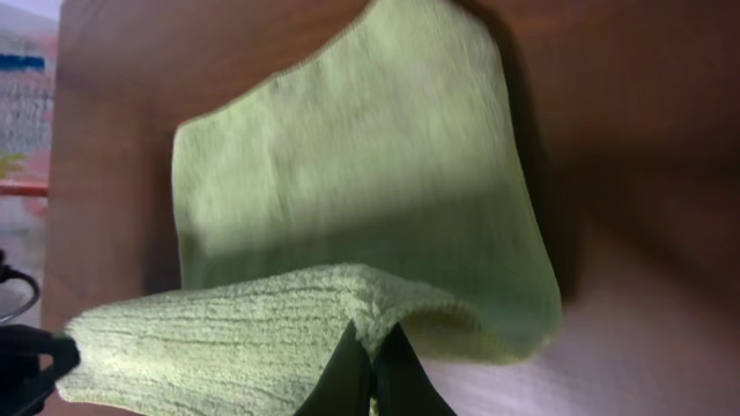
In camera coordinates, the point at [28, 265] has a depth of 0.925 m.
In camera coordinates, the point at [700, 212] has a depth of 0.111 m.
In camera coordinates, the point at [491, 267] has a depth of 0.150 m.
In camera coordinates, the point at [427, 160] has a depth of 0.172 m.
In camera coordinates, the point at [140, 340] has a depth of 0.213 m.
In camera coordinates, the point at [400, 195] has a depth of 0.180 m.
